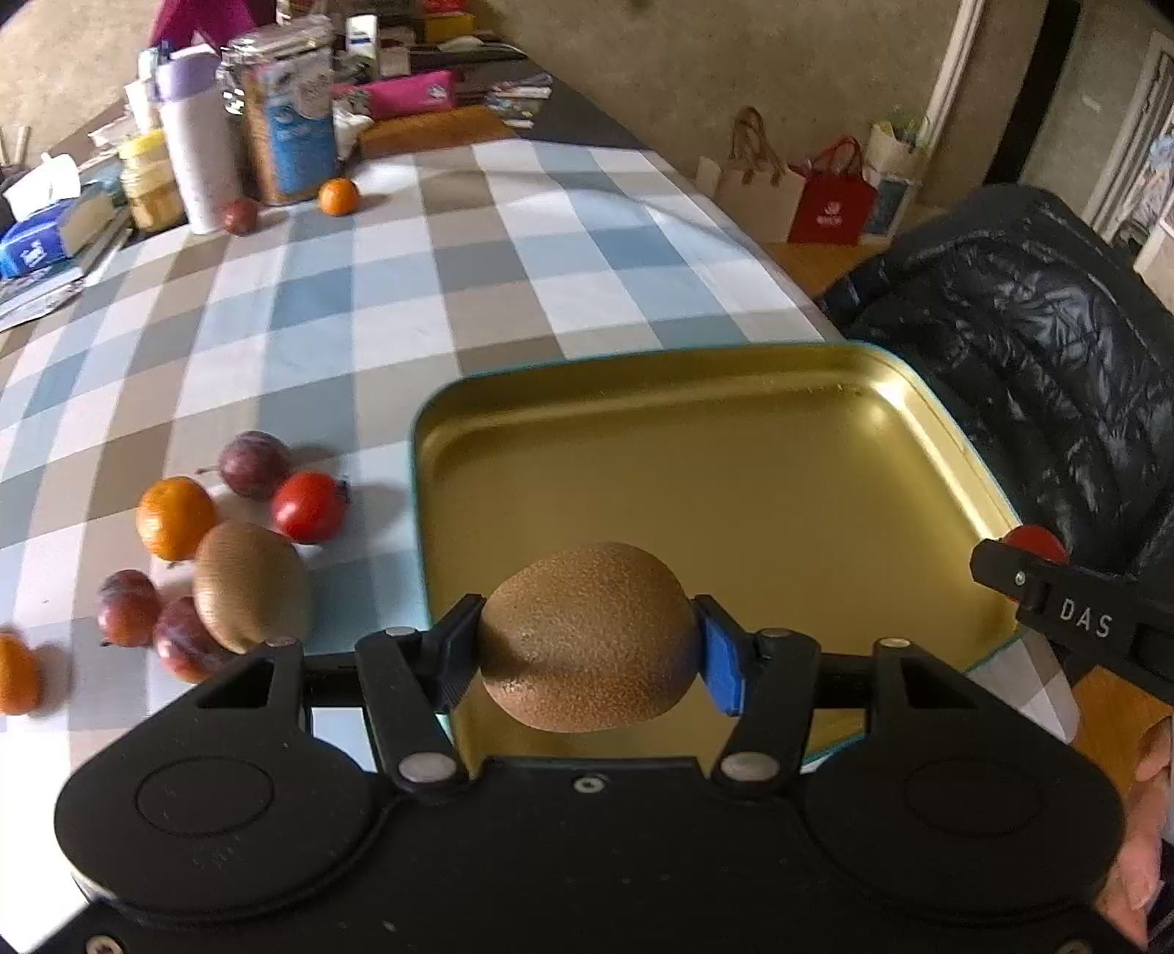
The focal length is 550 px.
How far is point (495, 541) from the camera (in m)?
0.250
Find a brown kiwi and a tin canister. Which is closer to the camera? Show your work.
Brown kiwi: at (588, 634), depth: about 11.8 cm
Tin canister: at (282, 110), depth: about 35.5 cm
Depths: 11.8 < 35.5
Closer to the camera: brown kiwi
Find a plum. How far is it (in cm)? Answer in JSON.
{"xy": [240, 214], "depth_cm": 38.8}
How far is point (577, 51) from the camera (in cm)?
127.6
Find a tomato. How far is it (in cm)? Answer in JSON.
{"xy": [309, 505], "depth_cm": 22.1}
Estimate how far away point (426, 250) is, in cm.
39.4
